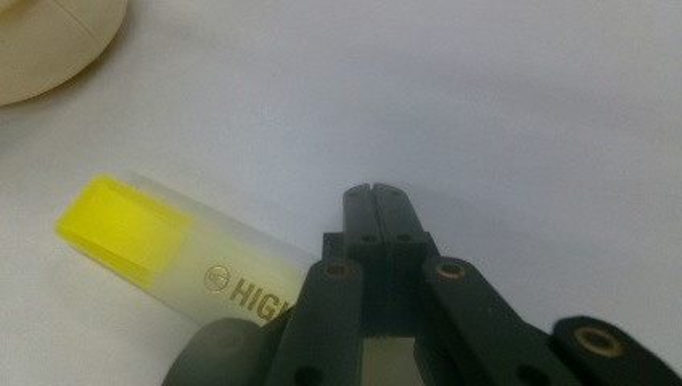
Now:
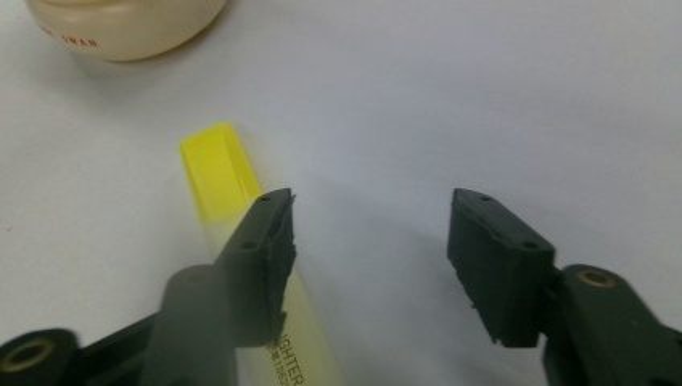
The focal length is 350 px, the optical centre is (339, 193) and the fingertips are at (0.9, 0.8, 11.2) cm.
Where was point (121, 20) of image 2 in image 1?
out of view
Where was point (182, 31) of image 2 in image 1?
[61, 69]
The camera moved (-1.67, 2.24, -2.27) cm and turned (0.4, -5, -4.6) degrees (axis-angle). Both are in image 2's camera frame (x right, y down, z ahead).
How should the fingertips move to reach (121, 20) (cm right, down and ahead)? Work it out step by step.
Same point in image 1: out of view, so can't triangulate
Depth ≈ 15.2 cm
Right of the camera ≈ -9.6 cm
Down from the camera ≈ -7.6 cm
From the fingertips = (right, down, depth) - fingertips = (-9.6, -7.6, 15.2) - (0.9, 0.8, 11.2) = (-10.5, -8.4, 4.0) cm
Would the fingertips close on that exact spot? no
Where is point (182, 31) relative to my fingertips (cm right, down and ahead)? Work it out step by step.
Same point in image 1: (61, 69)
Lens distortion: small
With the camera's turn undone = (61, 69) rotated by (-0.4, 5, 4.6) degrees = (118, 60)
Parallax in x = 118 - 182 = -64 px
Pixels from centre = 118 - 339 = -221 px
Depth = (focal length · move right - pixels from centre · move ahead) / parallax = (350 · (-1.67) - (-221) · (-2.27)) / (-64) = (-584.5 - 501.67) / (-64) = -1086.17 / (-64) = 17.0 cm
Right of the camera ≈ -7.7 cm
Down from the camera ≈ -8.0 cm
From the fingertips = (right, down, depth) - fingertips = (-7.7, -8.0, 17.0) - (0.9, 0.8, 11.2) = (-8.6, -8.8, 5.8) cm
Would the fingertips close on that exact spot? no
